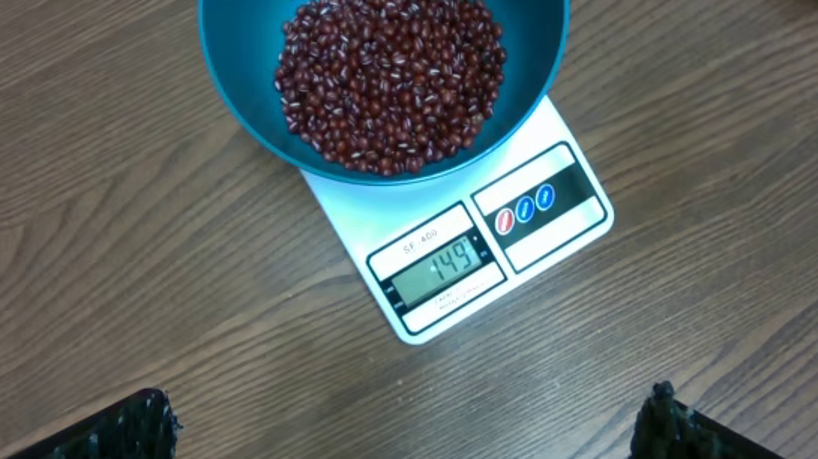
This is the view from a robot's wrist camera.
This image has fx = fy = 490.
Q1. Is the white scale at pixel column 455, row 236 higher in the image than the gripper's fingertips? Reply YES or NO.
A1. YES

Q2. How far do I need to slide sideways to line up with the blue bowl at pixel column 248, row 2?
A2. left 83 mm

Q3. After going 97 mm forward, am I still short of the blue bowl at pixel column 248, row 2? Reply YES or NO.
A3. YES

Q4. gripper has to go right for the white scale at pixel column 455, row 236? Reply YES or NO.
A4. YES

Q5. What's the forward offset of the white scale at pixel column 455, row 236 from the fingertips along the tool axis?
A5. approximately 194 mm

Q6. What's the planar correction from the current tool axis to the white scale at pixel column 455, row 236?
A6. right 26 mm, then down 51 mm

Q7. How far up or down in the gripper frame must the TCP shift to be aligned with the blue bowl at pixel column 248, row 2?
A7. up 75 mm

